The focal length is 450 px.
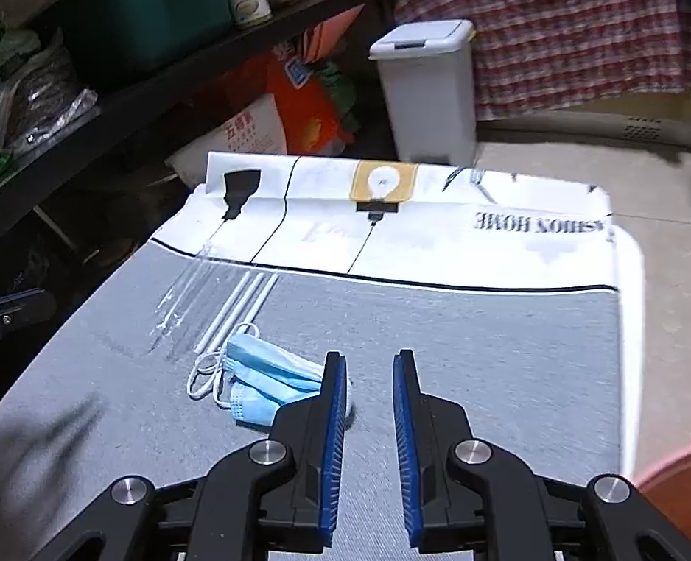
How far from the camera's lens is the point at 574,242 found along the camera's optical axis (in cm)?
31.3

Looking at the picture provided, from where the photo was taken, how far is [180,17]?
1.640 feet

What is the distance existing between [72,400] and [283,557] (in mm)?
222

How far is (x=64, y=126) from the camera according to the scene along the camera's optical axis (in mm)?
410

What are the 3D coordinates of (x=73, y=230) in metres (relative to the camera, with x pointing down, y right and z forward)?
(-0.065, -0.383, 0.551)

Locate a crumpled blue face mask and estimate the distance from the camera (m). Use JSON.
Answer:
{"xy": [265, 372], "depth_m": 0.277}

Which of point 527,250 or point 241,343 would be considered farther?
point 527,250

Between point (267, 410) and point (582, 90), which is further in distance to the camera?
point (582, 90)

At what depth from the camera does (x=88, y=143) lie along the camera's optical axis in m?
0.398

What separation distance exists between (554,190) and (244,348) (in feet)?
0.935

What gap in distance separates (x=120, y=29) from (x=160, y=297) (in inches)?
13.40

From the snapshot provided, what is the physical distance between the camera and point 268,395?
26.6 centimetres

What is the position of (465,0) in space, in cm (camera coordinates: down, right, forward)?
(-65.3, 27.4, 88.5)

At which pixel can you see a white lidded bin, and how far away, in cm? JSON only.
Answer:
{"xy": [432, 90], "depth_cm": 87.8}

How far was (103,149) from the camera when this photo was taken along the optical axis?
1.370 ft

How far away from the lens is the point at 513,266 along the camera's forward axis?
0.315 meters

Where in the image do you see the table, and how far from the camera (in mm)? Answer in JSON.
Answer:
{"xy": [516, 334], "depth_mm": 270}

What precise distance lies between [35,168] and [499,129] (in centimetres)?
111.0

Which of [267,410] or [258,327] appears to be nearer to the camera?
[267,410]

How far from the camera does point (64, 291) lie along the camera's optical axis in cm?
53.5
